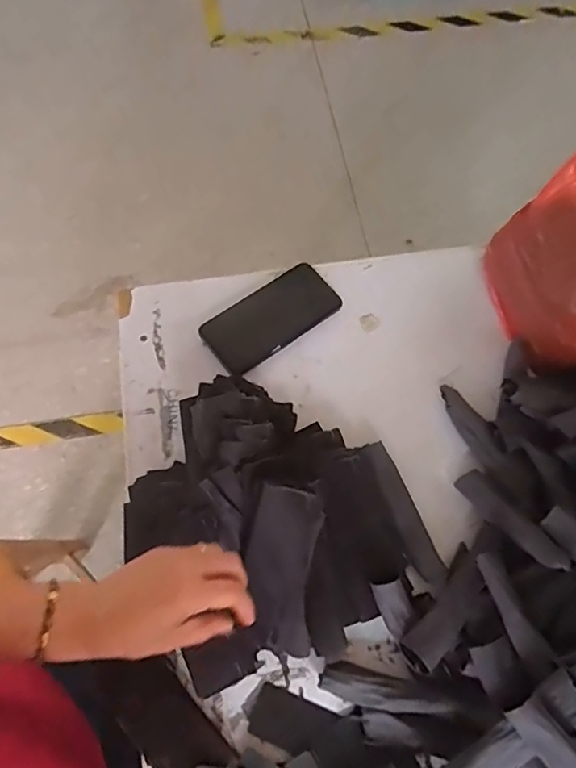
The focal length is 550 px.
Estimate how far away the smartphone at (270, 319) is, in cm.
66.7
